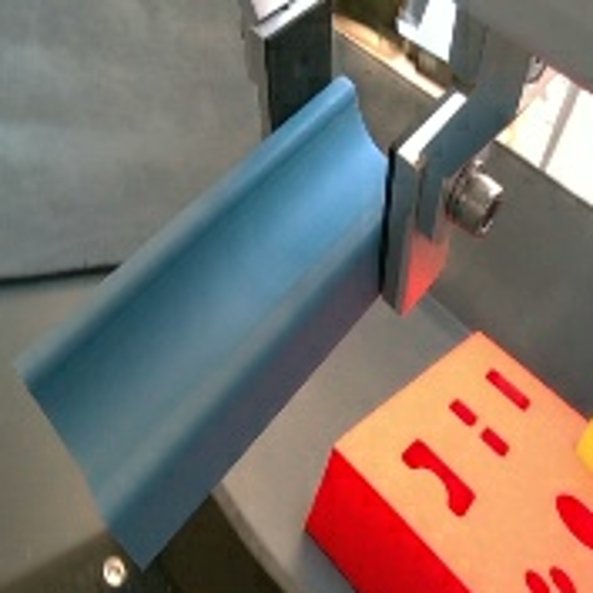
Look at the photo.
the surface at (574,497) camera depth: 32.6 cm
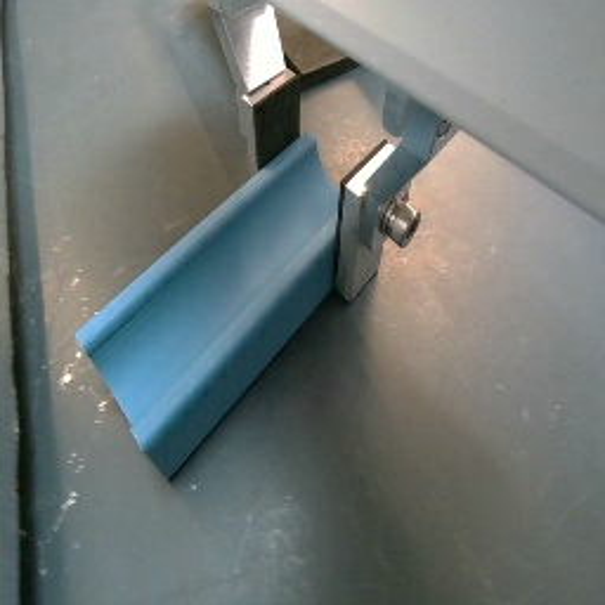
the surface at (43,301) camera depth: 14.5 cm
